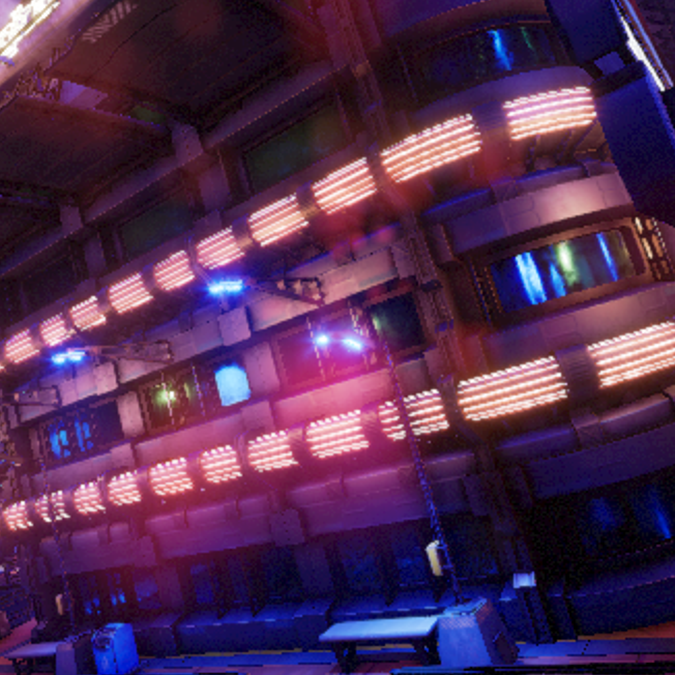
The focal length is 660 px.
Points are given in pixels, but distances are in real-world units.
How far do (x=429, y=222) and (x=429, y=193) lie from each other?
627mm

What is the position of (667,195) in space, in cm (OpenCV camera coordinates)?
(171, -75, 337)

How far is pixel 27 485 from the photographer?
2088 centimetres

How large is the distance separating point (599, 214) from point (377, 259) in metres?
4.40

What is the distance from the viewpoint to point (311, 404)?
48.9 feet

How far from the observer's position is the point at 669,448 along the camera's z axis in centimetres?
1191

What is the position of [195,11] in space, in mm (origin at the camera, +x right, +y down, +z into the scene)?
(-2667, -6158, 11843)

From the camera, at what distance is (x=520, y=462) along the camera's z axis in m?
12.5

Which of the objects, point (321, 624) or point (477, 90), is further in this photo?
point (321, 624)

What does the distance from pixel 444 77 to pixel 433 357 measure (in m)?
5.83

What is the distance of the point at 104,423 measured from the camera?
2000 centimetres

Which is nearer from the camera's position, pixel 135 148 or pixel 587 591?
pixel 587 591

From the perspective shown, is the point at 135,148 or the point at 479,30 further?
the point at 135,148

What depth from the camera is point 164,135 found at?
16.3 meters

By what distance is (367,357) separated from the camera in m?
14.2

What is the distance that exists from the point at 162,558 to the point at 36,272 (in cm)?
981

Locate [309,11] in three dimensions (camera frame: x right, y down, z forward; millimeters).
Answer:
(-649, -7591, 14600)

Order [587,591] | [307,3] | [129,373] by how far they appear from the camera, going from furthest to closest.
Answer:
[129,373]
[307,3]
[587,591]

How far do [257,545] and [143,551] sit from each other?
349cm

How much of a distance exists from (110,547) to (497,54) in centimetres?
1619

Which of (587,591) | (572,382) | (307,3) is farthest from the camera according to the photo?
(307,3)

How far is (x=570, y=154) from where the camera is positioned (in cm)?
1302

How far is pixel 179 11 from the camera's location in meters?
11.7
